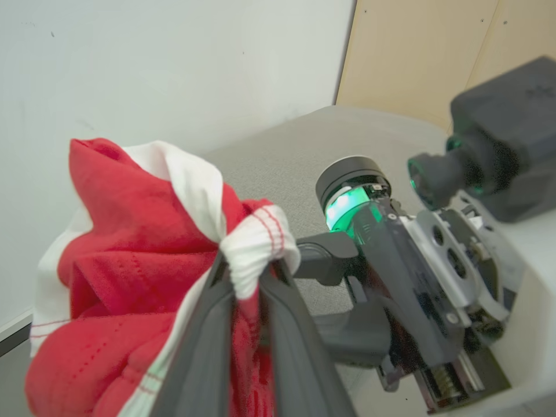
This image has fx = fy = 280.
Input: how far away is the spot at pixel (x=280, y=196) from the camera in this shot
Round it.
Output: 56cm
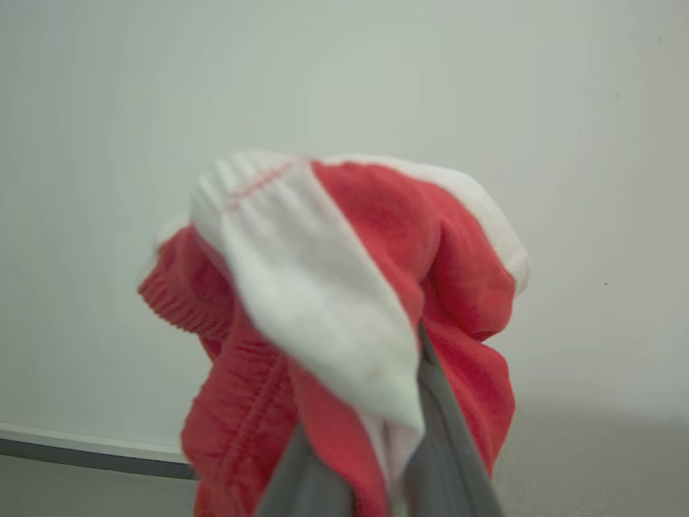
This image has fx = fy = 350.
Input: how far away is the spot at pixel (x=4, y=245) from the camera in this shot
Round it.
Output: 56cm
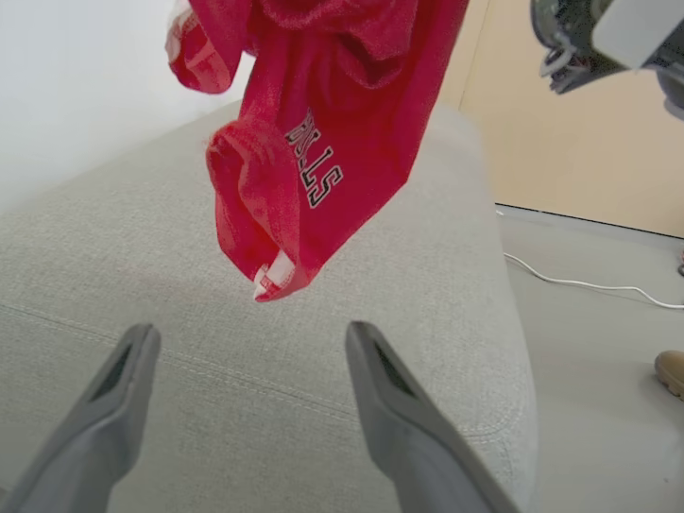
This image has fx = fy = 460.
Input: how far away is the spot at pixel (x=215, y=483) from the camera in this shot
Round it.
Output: 31cm
